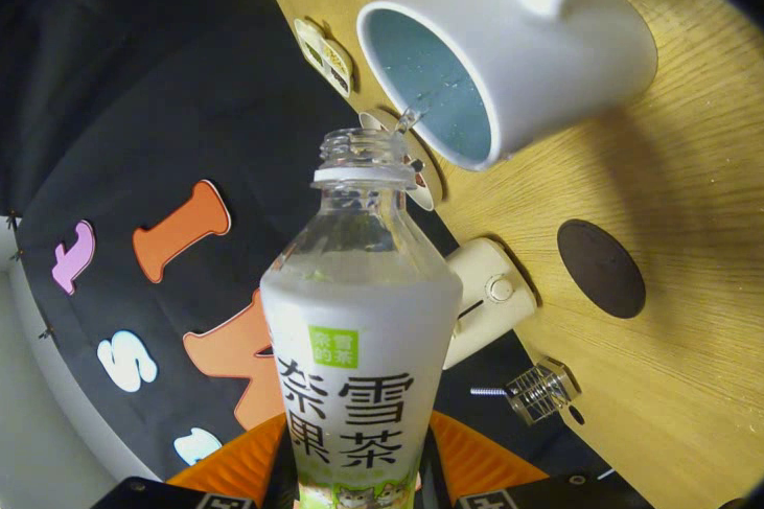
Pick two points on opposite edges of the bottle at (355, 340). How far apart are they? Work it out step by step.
Physical span ~ 4.9 cm
Opposite edges: (275, 355), (453, 324)
Span in pixels = sqrt((453 - 275)**2 + (355 - 324)**2) = 181 px
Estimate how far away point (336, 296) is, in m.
0.077
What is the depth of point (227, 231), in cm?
71.0
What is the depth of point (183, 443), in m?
0.784
